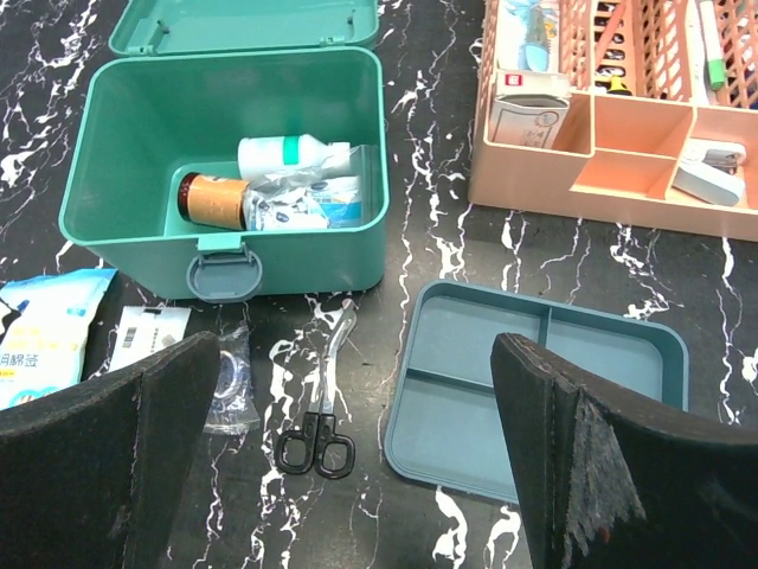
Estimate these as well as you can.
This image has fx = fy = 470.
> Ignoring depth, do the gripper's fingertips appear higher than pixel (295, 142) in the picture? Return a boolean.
False.
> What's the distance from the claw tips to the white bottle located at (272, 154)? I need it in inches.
12.0in.
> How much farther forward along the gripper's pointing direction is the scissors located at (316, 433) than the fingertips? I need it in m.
0.064m.
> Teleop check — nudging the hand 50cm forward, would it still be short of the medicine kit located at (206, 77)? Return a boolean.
False
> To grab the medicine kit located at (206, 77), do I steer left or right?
Left.
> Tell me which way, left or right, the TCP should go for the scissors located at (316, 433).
Left.
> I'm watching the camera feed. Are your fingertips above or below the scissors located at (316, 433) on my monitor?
Above.
